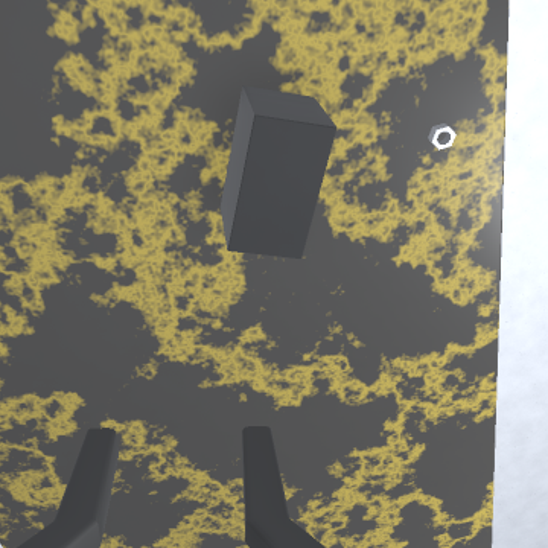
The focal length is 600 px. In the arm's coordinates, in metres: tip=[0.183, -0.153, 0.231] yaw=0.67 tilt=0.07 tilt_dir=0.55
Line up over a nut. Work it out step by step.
Nut: pixel (445, 140)
Going straight down, the gripper lands at: (174, 82)
Error right in the image ≈ 0.200 m
Error up in the image ≈ -0.047 m
Image right, in the arm's axes = (cos(yaw), sin(yaw)) = (cos(0.67), sin(0.67)) = (0.784, 0.621)
Image up, in the arm's axes = (-sin(yaw), cos(yaw)) = (-0.621, 0.784)
Move = error right × image right + error up × image up = 0.200 × (0.784, 0.621) + (-0.047) × (-0.621, 0.784) = (0.186, 0.087) m
Target = tip + move = (0.183, -0.153) + (0.186, 0.087) = (0.369, -0.066) m
Length of the move = √(0.186² + 0.087²) = 0.205 m
Lined up before moving (within 0.02 m)? 0.205 ≥ 0.02, so no
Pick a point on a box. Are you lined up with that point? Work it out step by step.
Box: pixel (274, 172)
Going straight down, the gripper lands at: (174, 82)
Error right in the image ≈ 0.061 m
Error up in the image ≈ -0.041 m
Image right, in the arm's axes = (cos(yaw), sin(yaw)) = (cos(0.67), sin(0.67)) = (0.784, 0.621)
Image up, in the arm's axes = (-sin(yaw), cos(yaw)) = (-0.621, 0.784)
Move = error right × image right + error up × image up = 0.061 × (0.784, 0.621) + (-0.041) × (-0.621, 0.784) = (0.073, 0.006) m
Target = tip + move = (0.183, -0.153) + (0.073, 0.006) = (0.256, -0.147) m
Length of the move = √(0.073² + 0.006²) = 0.073 m
Lined up (within 0.02 m)? 0.073 ≥ 0.02, so no
